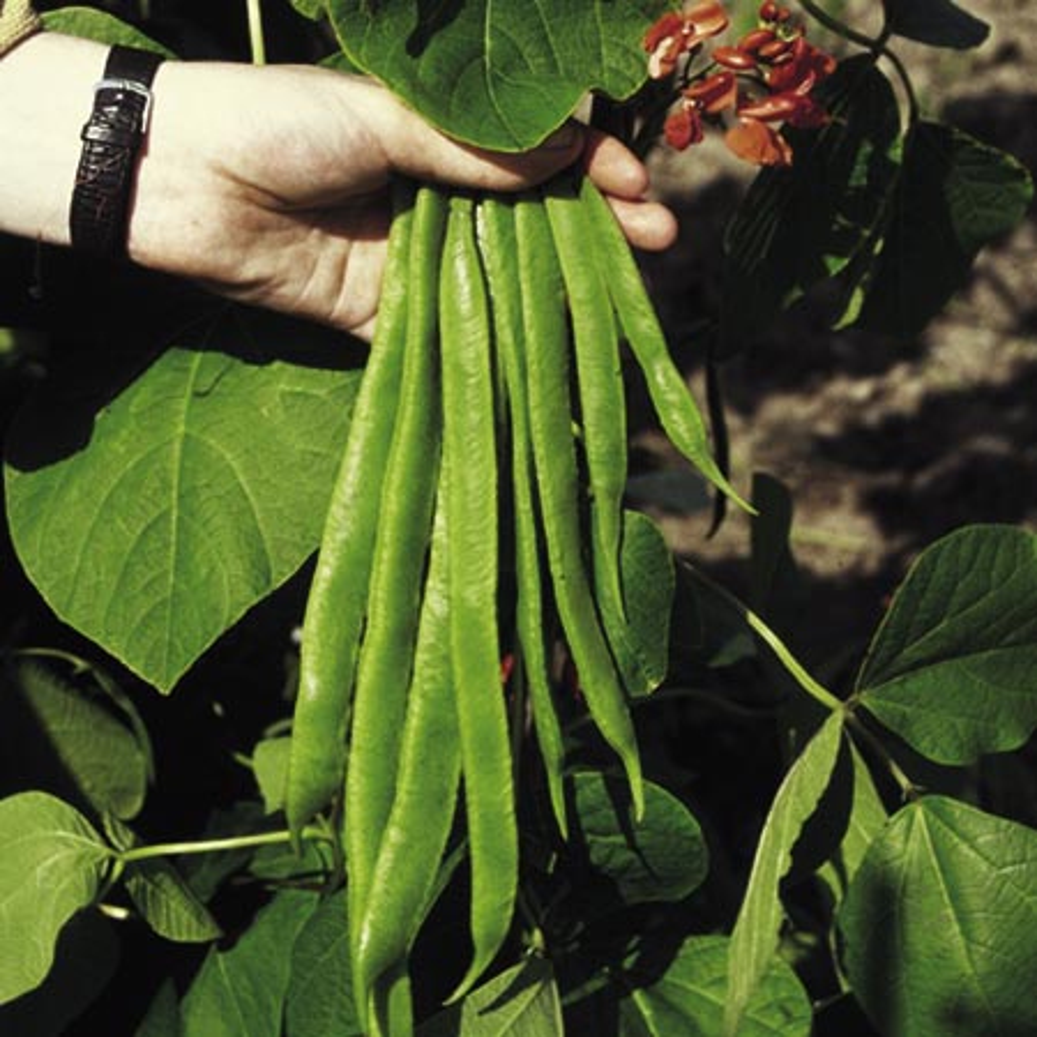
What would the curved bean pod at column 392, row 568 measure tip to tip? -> 21.3 cm
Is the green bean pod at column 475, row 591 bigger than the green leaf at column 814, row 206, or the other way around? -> the green bean pod
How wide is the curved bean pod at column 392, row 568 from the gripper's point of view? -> 1.4 cm
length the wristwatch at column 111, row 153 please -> 6.2 cm
